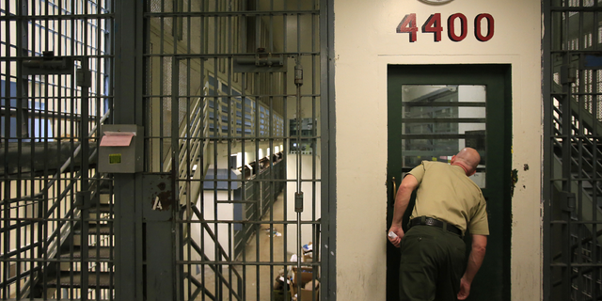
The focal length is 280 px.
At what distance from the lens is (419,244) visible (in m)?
2.04

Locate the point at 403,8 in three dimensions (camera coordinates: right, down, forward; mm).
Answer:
(828, -1138, 2258)

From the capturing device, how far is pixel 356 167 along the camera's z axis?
2.27m

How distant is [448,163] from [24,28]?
3.85 m

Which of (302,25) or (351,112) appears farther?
(302,25)

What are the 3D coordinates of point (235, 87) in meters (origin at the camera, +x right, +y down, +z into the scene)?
(-1.21, -1.16, 5.21)

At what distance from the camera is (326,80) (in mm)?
2266

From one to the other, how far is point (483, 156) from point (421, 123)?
0.60 meters

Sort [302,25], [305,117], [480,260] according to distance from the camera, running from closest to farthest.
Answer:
[480,260], [305,117], [302,25]

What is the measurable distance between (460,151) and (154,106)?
3.27 meters

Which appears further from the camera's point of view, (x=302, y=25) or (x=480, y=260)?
(x=302, y=25)

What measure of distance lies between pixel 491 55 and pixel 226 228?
15.3 feet

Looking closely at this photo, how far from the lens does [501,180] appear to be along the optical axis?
93.7 inches

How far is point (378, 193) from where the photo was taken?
2.27 m

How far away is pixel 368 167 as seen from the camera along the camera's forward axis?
227 cm

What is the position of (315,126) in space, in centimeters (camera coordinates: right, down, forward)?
(12, -19, 228)

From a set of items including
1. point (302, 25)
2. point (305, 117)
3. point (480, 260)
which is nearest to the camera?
point (480, 260)

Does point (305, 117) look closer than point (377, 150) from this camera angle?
No

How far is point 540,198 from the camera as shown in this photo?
2.26 meters

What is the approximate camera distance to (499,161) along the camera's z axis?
2.38m

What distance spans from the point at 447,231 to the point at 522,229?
720 mm

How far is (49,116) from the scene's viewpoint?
360 centimetres

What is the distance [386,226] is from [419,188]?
15.9 inches
